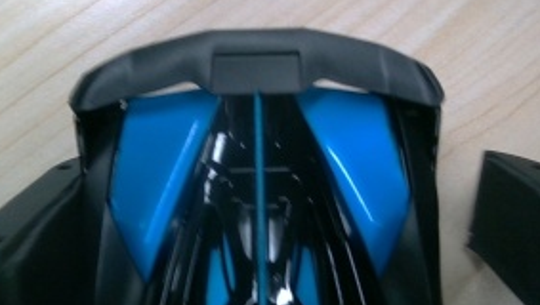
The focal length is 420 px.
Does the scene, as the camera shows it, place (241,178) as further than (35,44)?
No

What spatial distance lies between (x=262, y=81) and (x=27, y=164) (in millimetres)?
71

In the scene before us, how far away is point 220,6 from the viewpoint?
12.6 centimetres

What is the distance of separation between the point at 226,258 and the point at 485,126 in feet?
0.281

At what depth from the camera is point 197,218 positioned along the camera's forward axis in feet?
0.212

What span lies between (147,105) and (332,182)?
35 mm

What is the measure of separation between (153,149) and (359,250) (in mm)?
37

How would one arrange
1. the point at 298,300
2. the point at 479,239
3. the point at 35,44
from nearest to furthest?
the point at 298,300
the point at 479,239
the point at 35,44

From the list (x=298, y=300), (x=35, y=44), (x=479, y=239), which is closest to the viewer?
(x=298, y=300)

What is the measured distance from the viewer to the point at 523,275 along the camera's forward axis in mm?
78

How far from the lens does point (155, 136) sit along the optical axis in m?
0.070

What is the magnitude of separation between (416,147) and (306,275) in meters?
0.029

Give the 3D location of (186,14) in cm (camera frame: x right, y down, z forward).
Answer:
(-2.6, -4.2, 12.4)

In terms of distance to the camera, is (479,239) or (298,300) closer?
(298,300)

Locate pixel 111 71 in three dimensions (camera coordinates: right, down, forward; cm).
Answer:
(-2.7, -1.4, 6.9)

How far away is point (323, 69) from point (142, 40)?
0.227 ft

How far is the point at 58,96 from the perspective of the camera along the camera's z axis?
0.112m

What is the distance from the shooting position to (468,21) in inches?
4.99

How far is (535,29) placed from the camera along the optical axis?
0.126 meters

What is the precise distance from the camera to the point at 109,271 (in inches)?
2.45

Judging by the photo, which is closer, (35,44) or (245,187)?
(245,187)

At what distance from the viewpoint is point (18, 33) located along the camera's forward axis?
0.119 meters

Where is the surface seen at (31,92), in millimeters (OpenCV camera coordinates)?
(-66, -17, 112)
